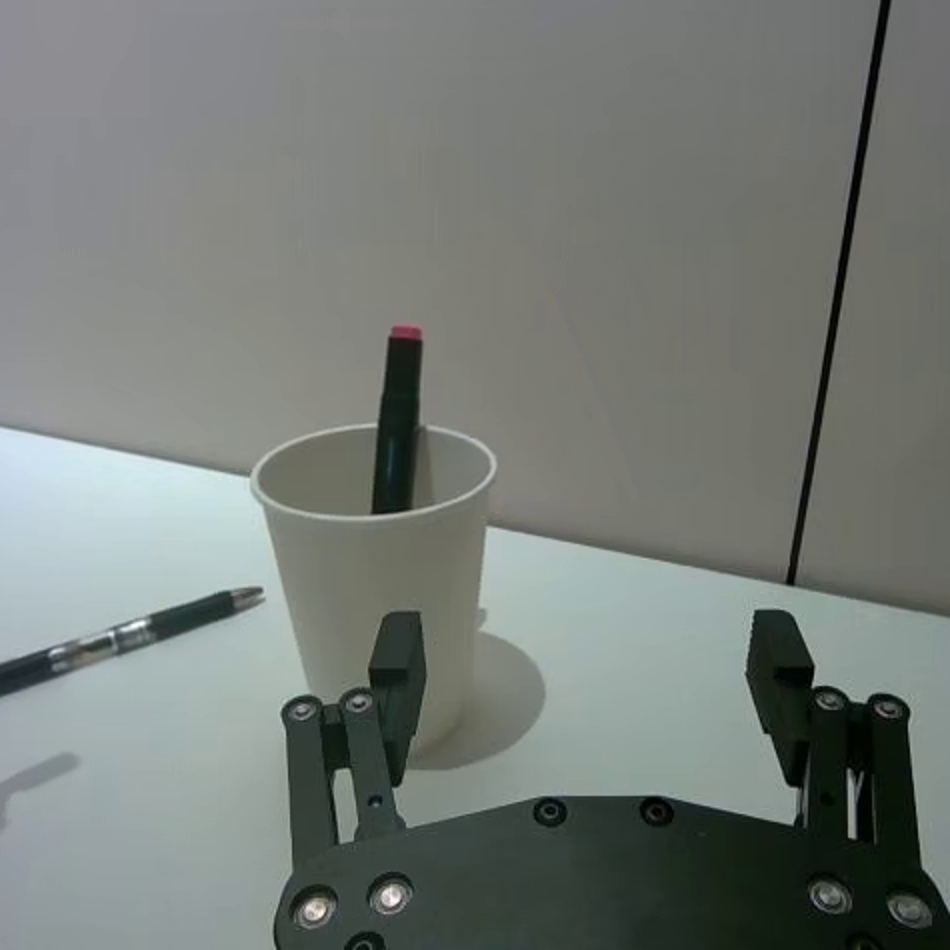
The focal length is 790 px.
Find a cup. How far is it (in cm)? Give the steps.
Location: (355, 565)
Edge pixels: (278, 571), (477, 593)
Span in the image = √((477 − 278)² + (593 − 571)²) = 200 px
True span ≈ 7.0 cm
Distance from the camera = focal length × true span / span in the image = 790 × 7.0 / 200 = 27.6 cm
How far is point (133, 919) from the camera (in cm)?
24.2
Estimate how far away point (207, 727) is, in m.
0.321
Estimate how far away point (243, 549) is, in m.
0.457
